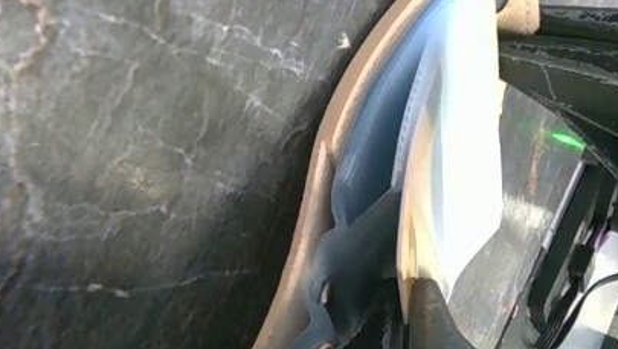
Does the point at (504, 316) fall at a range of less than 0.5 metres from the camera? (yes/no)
yes
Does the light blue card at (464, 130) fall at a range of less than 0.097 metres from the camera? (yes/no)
no
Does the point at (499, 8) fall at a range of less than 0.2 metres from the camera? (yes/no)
yes
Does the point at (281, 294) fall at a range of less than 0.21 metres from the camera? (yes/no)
yes
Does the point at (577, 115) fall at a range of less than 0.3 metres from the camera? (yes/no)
yes
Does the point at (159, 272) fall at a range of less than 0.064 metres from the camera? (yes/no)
no
